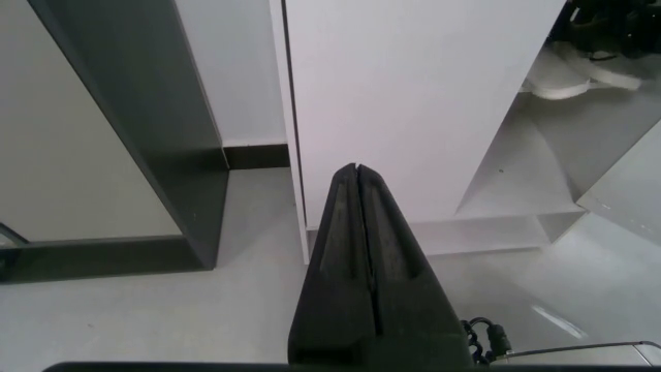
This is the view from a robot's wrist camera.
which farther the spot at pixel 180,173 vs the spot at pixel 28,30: The spot at pixel 180,173
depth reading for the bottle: No bottle visible
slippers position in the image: 563,78
